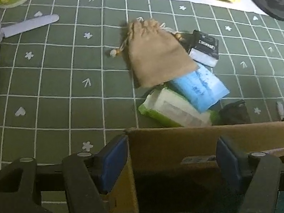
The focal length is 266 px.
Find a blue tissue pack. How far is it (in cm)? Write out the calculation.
Location: (197, 88)
Endpoints: (186, 74), (215, 104)
Span in pixels = √((215 - 186)² + (104 - 74)²) = 42 px
Actual span ≈ 6.5 cm
Distance from the camera = focal length × actual span / span in pixels = 266 × 6.5 / 42 = 41.2 cm
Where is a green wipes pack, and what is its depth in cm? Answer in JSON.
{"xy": [174, 109], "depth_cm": 38.5}
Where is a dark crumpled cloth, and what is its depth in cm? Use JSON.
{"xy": [233, 112], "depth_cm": 39.8}
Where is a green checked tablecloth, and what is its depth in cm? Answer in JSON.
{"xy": [60, 64], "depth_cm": 39.1}
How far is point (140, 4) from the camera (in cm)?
52.5
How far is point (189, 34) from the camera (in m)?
0.516
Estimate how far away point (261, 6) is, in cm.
65.3
